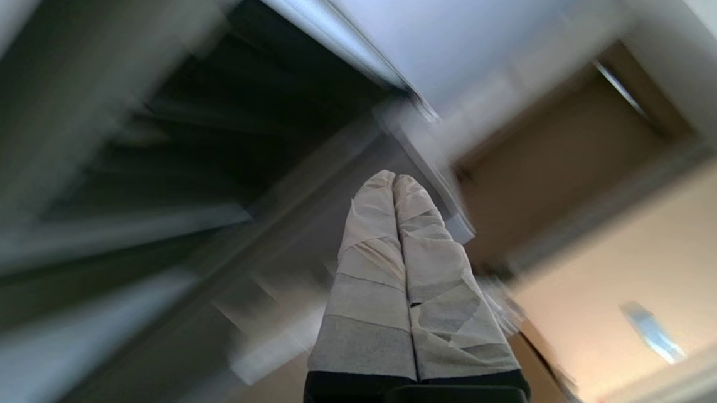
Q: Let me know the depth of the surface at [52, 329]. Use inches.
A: 15.8 in
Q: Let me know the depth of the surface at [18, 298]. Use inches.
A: 15.5 in
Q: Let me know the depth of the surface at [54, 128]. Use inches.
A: 11.4 in
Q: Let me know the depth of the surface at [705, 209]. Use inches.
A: 40.0 in
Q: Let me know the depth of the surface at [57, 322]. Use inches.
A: 15.9 in
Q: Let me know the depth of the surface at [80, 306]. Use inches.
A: 17.0 in
